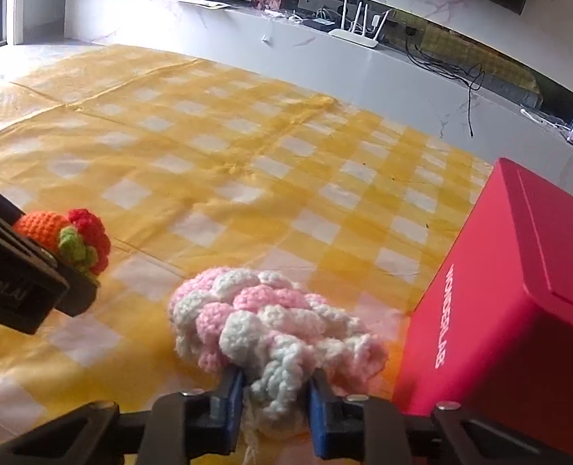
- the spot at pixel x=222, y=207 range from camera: 29 centimeters
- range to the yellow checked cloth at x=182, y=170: 32 centimeters
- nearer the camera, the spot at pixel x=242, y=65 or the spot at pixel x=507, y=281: the spot at pixel x=507, y=281
